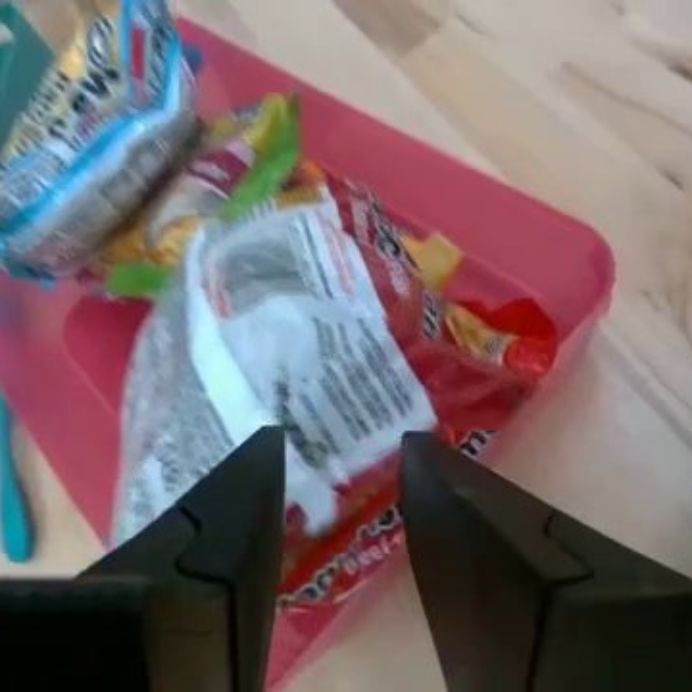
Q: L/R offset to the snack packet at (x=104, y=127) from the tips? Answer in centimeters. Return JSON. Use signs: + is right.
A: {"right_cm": -7.9}
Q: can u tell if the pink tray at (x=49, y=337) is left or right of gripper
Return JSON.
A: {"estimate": "left"}
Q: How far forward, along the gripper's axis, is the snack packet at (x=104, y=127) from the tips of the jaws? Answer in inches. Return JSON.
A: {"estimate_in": 6.0}
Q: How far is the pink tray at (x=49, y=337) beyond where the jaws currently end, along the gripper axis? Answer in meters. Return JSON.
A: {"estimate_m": 0.236}
